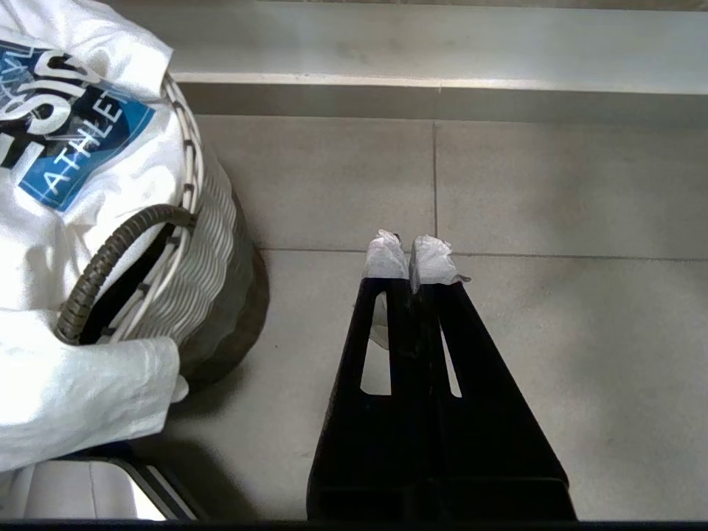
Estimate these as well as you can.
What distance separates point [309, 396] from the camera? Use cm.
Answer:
65.8
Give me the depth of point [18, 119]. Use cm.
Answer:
31.8
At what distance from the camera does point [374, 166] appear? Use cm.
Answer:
76.8
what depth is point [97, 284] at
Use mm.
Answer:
282
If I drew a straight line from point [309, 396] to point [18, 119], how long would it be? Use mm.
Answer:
466
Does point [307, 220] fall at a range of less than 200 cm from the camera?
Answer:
Yep.
